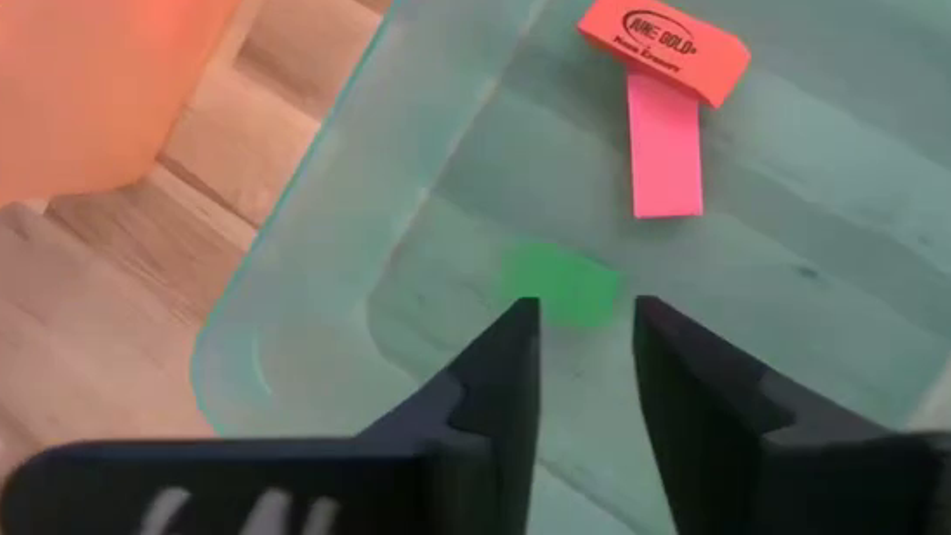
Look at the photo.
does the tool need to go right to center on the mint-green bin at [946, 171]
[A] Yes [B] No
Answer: A
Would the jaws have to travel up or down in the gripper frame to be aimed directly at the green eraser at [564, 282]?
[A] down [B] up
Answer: A
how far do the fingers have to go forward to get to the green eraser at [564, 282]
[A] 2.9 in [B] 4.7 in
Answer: A
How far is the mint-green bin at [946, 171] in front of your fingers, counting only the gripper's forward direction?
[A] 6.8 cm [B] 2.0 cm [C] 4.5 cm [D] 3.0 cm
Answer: A
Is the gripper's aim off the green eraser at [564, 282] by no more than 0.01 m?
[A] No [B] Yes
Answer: A
